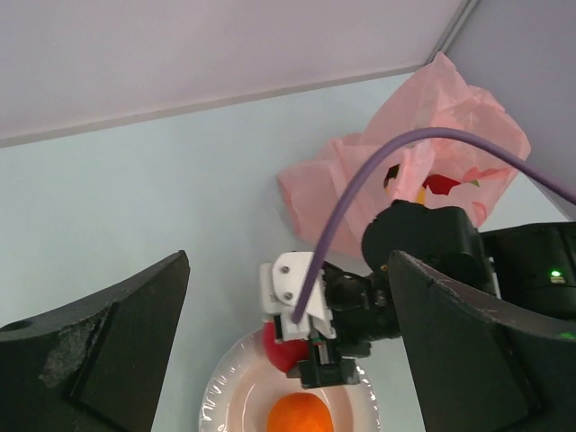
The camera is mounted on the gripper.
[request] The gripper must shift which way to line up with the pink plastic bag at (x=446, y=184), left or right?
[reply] Right.
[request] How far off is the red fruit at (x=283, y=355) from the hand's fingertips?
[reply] The red fruit at (x=283, y=355) is 24 centimeters away.
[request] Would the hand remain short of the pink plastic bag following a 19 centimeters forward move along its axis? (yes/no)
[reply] yes
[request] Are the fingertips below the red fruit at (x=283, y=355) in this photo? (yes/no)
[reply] No.
